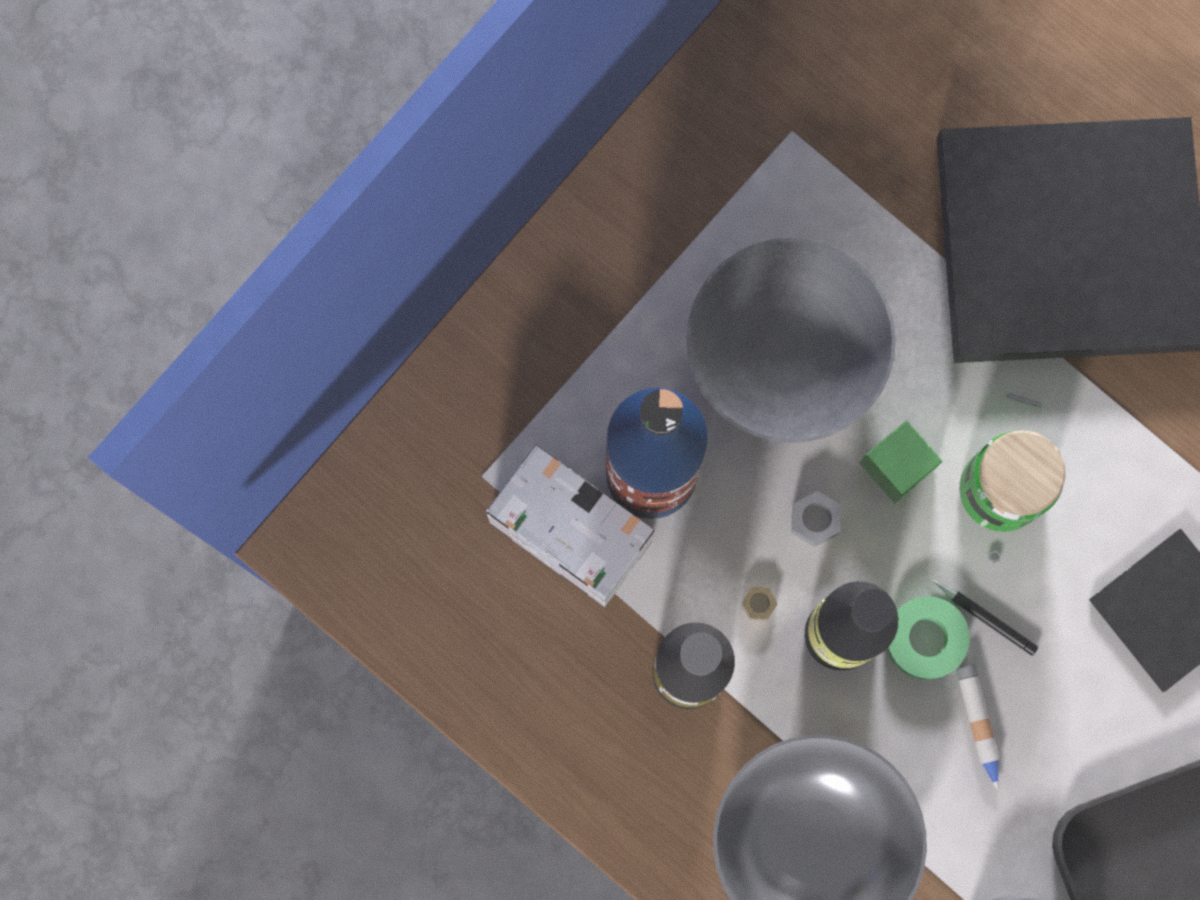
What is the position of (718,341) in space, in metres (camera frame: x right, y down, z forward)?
(0.099, -0.091, 1.887)

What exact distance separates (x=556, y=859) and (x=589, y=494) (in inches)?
36.07

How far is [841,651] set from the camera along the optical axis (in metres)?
1.719

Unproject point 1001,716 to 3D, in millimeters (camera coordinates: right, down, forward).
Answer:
(329, 219, 1853)

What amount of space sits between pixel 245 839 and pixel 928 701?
3.419 ft

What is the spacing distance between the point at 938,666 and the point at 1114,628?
151 mm

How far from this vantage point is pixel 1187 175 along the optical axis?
1897mm

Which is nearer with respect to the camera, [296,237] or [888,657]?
[296,237]

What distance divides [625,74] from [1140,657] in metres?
0.691

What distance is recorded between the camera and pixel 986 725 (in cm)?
183.6

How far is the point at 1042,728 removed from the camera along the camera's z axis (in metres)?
1.851

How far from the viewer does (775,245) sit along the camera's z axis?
1.861 metres

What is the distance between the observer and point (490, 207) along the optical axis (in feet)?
6.476

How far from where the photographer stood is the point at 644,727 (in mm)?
1853

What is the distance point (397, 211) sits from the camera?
5.652ft

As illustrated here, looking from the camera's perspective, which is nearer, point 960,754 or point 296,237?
point 296,237
